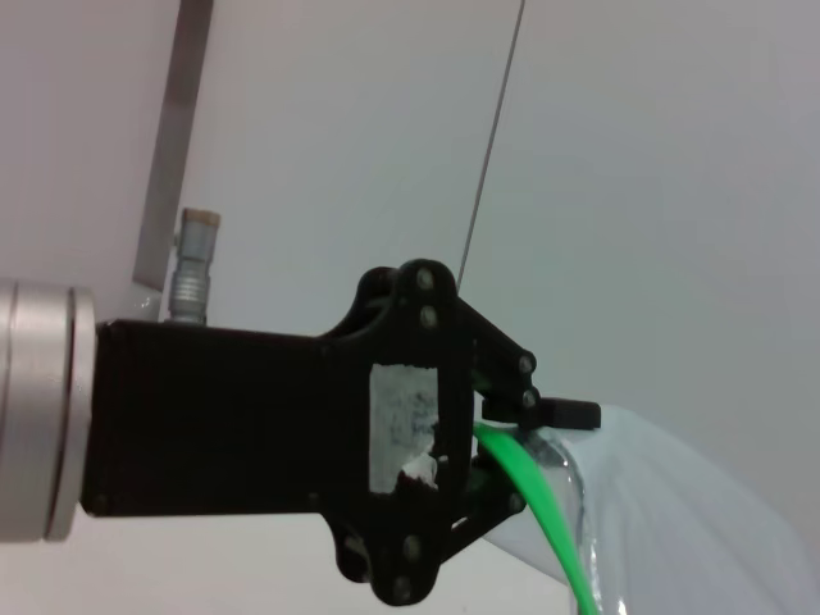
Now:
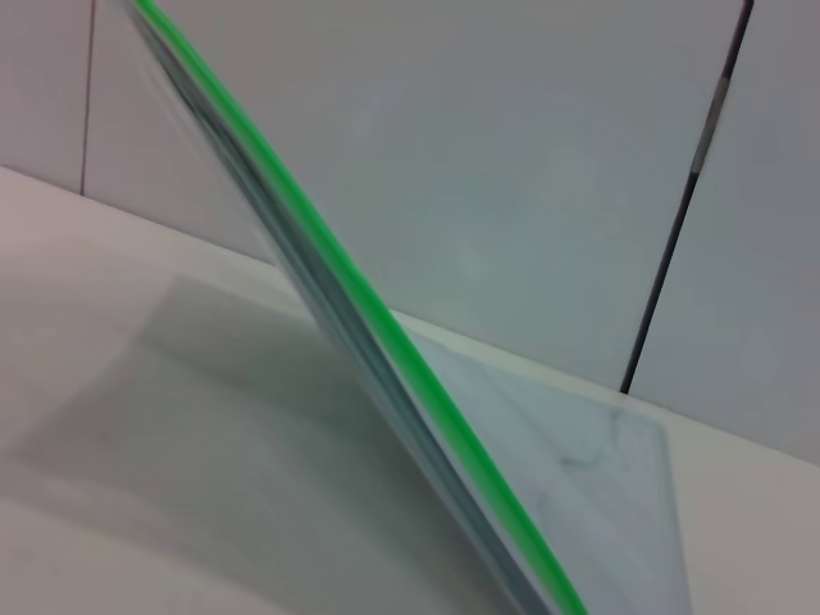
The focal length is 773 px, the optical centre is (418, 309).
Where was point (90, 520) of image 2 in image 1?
out of view
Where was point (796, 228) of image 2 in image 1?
out of view
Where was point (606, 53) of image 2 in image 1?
out of view
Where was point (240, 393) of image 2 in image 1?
out of view
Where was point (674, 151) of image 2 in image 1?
out of view
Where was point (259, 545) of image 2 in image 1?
out of view
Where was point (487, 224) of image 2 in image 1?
out of view
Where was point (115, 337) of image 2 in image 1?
out of view
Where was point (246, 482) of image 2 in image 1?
out of view
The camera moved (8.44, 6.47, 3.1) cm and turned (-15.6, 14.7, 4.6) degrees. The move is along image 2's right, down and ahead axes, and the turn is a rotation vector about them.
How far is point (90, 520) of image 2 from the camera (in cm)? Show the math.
In image 1: out of view, so can't triangulate
Estimated depth: about 25.2 cm
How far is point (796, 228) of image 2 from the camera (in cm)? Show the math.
In image 1: out of view, so can't triangulate
Estimated depth: about 35.6 cm
